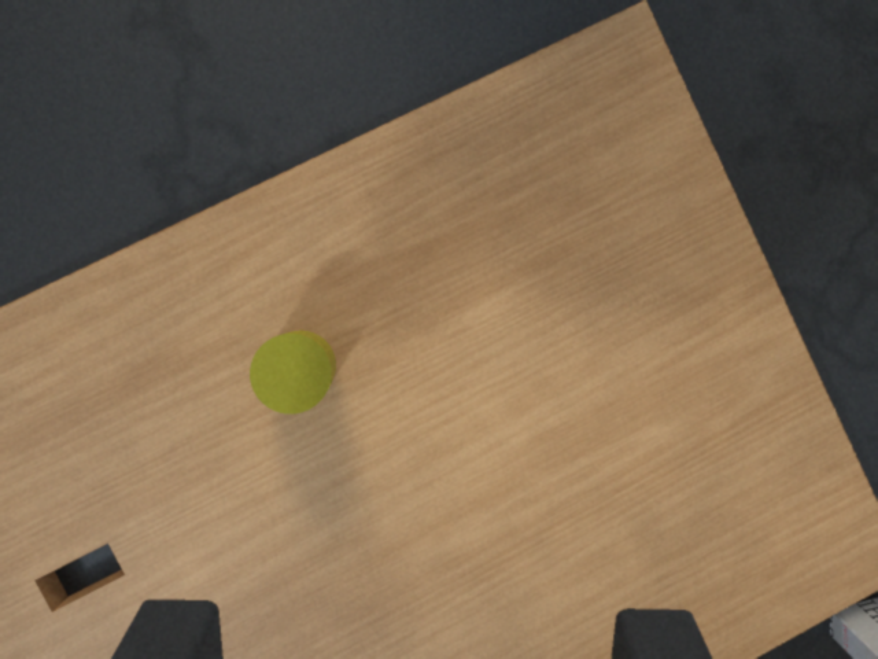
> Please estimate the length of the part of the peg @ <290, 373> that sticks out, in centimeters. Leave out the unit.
2.5
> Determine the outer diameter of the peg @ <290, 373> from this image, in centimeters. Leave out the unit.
1.7
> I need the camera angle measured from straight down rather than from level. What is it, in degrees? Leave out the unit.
6
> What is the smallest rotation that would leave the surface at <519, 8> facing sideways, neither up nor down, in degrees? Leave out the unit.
90
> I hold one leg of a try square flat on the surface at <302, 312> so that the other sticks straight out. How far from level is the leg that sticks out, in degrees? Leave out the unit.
90
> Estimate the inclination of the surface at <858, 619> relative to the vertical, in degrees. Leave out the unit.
13
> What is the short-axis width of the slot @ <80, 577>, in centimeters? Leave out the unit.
0.9
